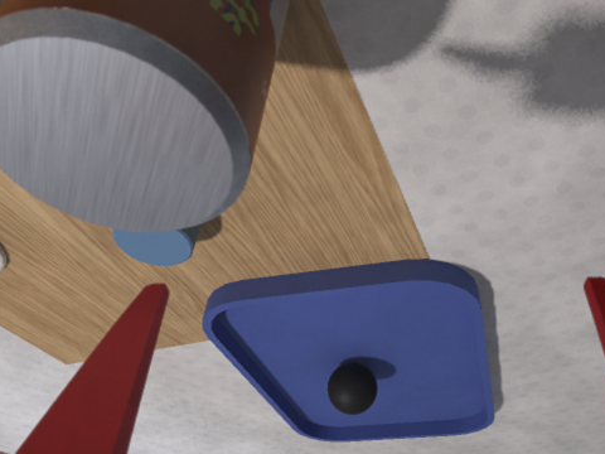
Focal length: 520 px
> Robot hand: nearer to the tray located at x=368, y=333 or to the cylinder located at x=158, y=245?
cylinder
> How far is the can located at x=124, y=104 from the end effector fingertips, in cm? Just the number.
8
> what depth is the ball at
Answer in cm. Just the number.
43
> what sideways move puts the gripper in line with the ball, in cm? Just the number. Positive means right.
-1
> Should you shift left or right to be lined up with point x=472, y=275?
right
> I need to line up with point x=294, y=389. How far sideways, in cm? Just the number. Count right as positive.
-7
> Gripper aimed at point x=524, y=8, within 4cm? Write 1 for yes and 0 for no.
0
